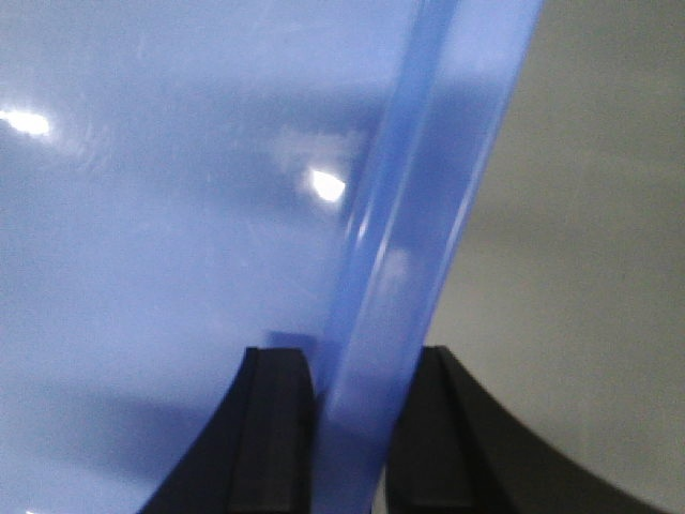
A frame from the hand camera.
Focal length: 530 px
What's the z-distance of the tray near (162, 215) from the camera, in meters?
0.132
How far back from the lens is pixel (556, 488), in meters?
0.063
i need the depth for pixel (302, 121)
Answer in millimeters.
128
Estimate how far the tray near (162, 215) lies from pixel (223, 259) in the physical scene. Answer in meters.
0.018
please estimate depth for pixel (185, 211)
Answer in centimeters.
13.1
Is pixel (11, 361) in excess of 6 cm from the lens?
Yes.
